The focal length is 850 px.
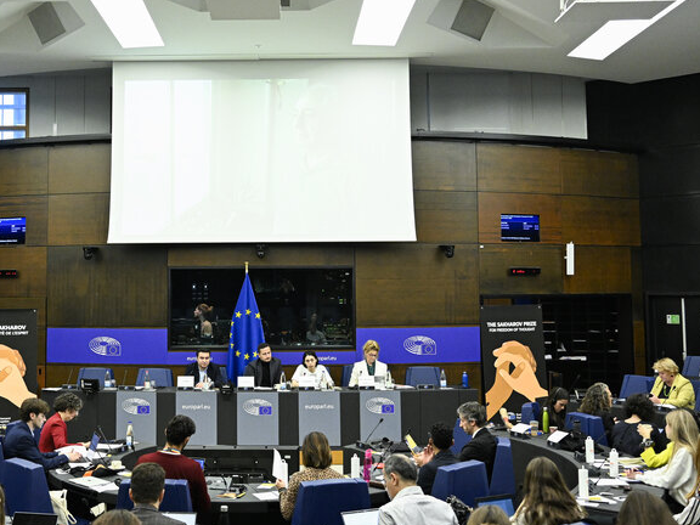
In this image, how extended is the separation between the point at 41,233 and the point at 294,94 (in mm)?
4519

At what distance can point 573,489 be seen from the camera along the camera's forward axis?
670 centimetres

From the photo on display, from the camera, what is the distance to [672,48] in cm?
1228

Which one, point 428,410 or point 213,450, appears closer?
point 213,450

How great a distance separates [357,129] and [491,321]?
11.6ft

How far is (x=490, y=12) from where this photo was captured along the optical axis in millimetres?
11543

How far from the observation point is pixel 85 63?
12760 mm

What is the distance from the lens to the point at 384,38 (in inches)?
464

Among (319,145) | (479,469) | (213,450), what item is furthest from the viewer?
(319,145)

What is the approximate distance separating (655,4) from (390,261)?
6.24 meters

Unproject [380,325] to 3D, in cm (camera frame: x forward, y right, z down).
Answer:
(1310, 44, 93)

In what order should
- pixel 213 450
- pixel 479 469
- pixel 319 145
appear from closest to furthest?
pixel 479 469 → pixel 213 450 → pixel 319 145

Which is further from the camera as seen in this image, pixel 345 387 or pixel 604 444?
pixel 345 387

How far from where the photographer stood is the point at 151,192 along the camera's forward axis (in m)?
12.6

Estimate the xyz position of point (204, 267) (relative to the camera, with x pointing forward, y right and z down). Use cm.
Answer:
(1302, -226, 8)

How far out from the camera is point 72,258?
1289cm

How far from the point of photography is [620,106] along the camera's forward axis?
1489 centimetres

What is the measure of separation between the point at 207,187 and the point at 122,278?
196 cm

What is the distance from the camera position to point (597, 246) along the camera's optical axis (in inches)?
568

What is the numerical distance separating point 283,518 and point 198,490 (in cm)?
73

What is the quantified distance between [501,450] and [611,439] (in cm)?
116

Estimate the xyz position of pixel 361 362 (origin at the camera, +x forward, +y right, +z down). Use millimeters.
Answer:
(11138, 123, 1278)

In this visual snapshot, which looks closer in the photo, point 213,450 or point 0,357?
point 213,450
